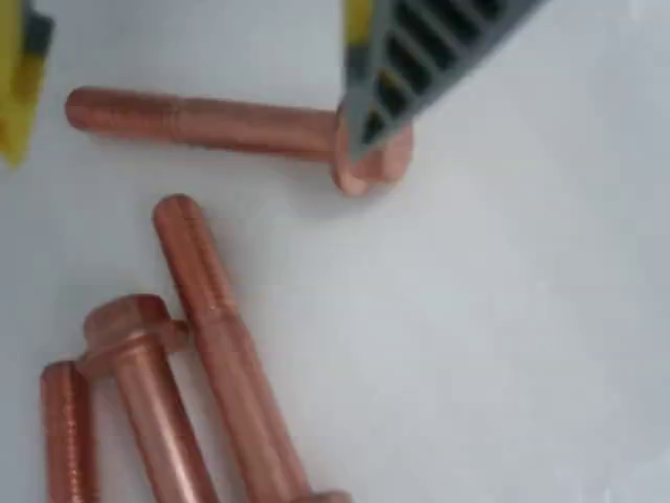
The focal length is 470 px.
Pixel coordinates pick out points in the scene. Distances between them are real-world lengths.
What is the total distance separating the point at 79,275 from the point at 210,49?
8.6cm

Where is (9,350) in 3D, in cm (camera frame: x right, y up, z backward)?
(-10.7, -3.3, -15.6)

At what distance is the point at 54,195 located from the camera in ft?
0.52

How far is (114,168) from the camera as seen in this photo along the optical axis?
15.8cm

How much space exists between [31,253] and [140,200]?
40mm

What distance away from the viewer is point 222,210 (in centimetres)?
15.3

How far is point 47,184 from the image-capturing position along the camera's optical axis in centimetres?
15.9

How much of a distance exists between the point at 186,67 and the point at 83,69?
3.7 cm

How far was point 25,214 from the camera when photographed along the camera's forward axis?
0.16 metres

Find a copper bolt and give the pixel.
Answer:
[210,123]

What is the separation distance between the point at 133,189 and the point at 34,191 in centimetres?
3.5

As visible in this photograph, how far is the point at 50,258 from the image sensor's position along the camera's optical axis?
0.16 m

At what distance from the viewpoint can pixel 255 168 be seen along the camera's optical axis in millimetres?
152

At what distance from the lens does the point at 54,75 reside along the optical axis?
16.2 centimetres

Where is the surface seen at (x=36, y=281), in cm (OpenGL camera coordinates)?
(-9.9, -1.0, -15.7)
